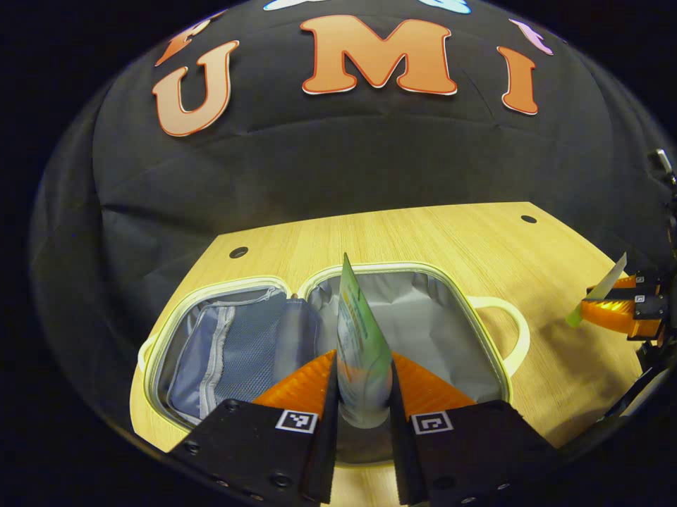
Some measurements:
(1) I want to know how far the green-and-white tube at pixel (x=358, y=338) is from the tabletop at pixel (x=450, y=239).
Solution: 481 mm
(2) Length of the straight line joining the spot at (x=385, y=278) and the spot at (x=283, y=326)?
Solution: 177 mm
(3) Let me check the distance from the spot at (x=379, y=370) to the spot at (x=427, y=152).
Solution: 604 mm
